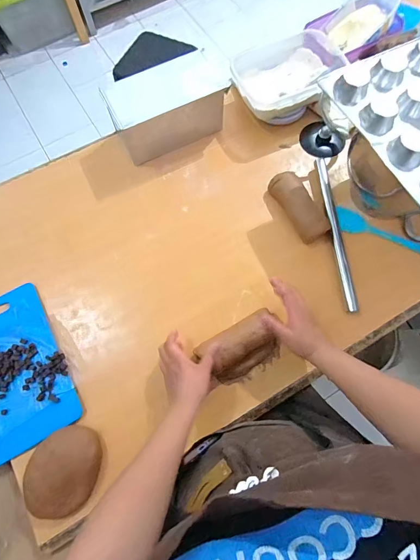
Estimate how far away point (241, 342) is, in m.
0.540
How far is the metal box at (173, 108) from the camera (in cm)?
73.2
